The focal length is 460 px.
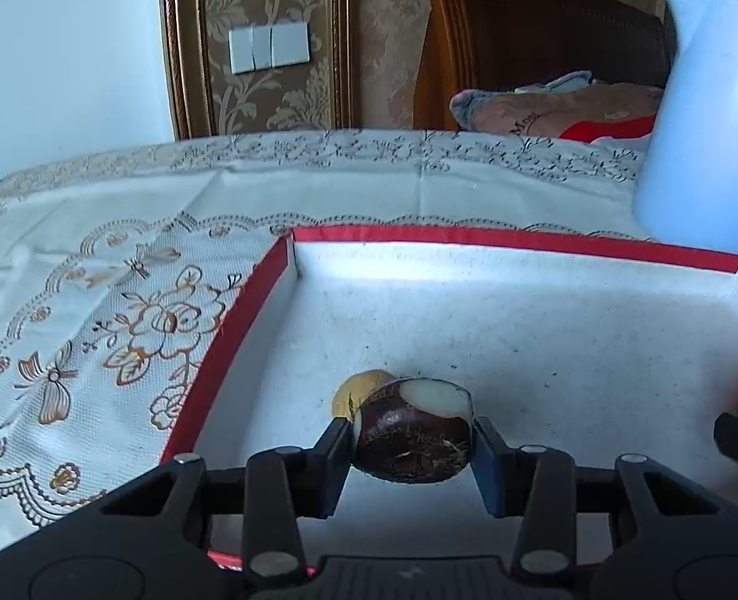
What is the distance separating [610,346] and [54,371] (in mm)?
316

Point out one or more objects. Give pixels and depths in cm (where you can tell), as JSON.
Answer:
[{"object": "dark brown water chestnut", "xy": [416, 438]}, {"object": "small tan round fruit", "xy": [357, 389]}, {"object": "patterned tablecloth", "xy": [77, 290], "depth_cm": 29.5}, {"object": "wooden chair", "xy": [514, 25], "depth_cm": 111.6}, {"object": "red-rimmed white tray", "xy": [539, 244], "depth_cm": 26.2}]

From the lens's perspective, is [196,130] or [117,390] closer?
[117,390]

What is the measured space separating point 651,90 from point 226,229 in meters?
1.825

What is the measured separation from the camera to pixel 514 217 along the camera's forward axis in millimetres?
358

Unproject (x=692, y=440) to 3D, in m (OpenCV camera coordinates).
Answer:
(0.152, 0.066, 0.171)

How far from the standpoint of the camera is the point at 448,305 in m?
0.260

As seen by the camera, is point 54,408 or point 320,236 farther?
point 320,236

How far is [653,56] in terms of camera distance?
1.757 m

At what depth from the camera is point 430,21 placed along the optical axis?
1.020 metres

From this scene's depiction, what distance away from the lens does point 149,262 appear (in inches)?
12.50

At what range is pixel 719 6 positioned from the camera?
21.6 centimetres

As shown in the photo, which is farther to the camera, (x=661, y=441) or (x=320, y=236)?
(x=320, y=236)

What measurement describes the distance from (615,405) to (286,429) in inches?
6.08

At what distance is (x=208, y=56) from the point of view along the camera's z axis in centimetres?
75.9

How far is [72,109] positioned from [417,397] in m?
0.915

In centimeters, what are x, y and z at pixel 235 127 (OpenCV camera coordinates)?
(-27.8, -35.2, 87.3)

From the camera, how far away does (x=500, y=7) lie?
107.1 cm
